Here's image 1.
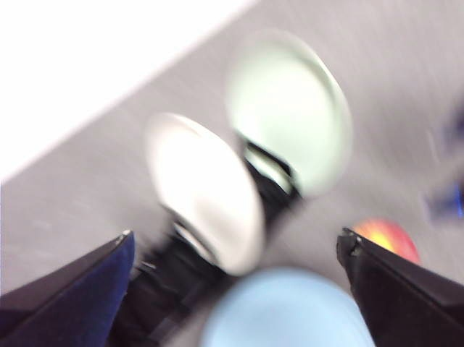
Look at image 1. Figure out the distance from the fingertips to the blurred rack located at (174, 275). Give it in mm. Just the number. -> 32
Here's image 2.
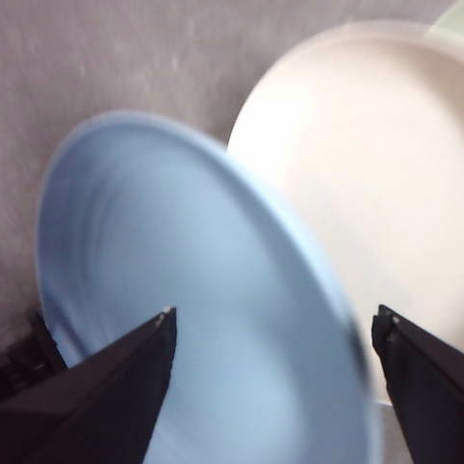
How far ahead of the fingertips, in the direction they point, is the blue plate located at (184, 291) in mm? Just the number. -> 69
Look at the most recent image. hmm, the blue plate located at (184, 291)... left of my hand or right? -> left
